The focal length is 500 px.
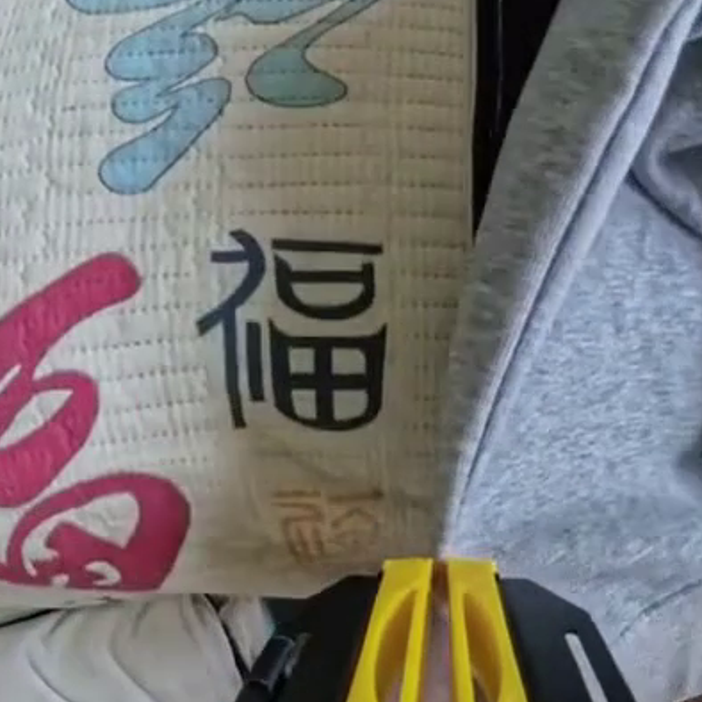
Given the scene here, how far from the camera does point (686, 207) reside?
0.256 m

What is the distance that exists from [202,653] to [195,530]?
0.988ft

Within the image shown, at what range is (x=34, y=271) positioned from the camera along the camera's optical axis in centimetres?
24.0

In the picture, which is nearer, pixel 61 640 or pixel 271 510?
pixel 271 510

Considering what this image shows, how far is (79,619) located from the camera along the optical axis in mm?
435

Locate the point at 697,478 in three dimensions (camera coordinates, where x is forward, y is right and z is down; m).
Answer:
(0.269, 0.226, 0.067)

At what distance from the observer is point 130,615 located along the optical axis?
0.449 metres

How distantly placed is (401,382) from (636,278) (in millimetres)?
146

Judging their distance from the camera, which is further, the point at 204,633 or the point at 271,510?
the point at 204,633

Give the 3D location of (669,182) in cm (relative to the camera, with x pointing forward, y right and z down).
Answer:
(25.4, 17.1, -11.2)

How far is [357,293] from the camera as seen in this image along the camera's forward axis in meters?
0.268

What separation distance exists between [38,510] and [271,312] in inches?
6.50

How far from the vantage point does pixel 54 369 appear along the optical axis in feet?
0.790

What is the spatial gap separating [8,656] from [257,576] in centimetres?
36.0

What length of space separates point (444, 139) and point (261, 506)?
22.6 cm

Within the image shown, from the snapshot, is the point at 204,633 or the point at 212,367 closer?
the point at 212,367

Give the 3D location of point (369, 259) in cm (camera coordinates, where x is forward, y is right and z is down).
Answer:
(26.8, 0.9, -4.8)

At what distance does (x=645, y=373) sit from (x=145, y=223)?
28.2cm

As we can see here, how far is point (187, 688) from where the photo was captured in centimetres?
45.5

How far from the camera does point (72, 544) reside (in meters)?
0.252

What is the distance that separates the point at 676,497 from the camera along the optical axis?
0.877 feet
